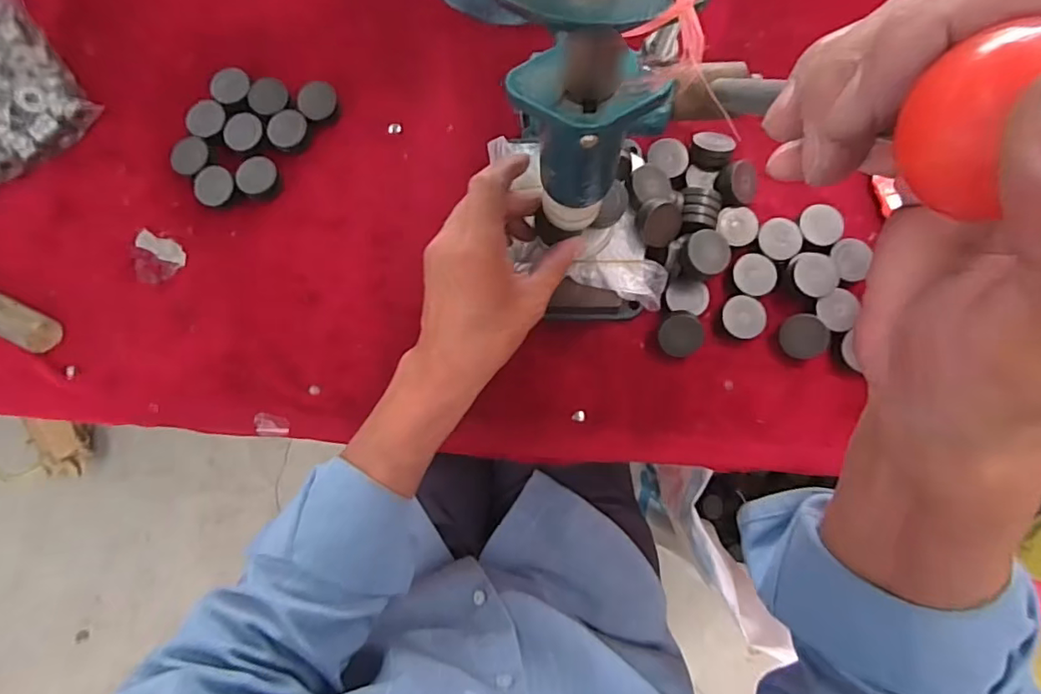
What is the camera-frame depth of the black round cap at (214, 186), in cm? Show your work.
Edges: (214, 165), (214, 208)
Real span across the view ≈ 3.5 cm
Span in the image = 208 − 165 = 43 px
Focal length ≈ 560 px
Distance = focal length × real span ÷ span in the image = 560 × 3.5 ÷ 43 = 45.6 cm
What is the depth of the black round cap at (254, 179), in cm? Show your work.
Edges: (234, 177), (280, 177)
Real span across the view ≈ 3.7 cm
Span in the image = 280 − 234 = 46 px
Distance = focal length × real span ÷ span in the image = 560 × 3.7 ÷ 46 = 45.0 cm
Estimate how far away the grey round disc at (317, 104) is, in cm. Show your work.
Edges: (296, 101), (338, 101)
Real span across the view ≈ 3.6 cm
Span in the image = 338 − 296 = 42 px
Distance = focal length × real span ÷ span in the image = 560 × 3.6 ÷ 42 = 48.0 cm
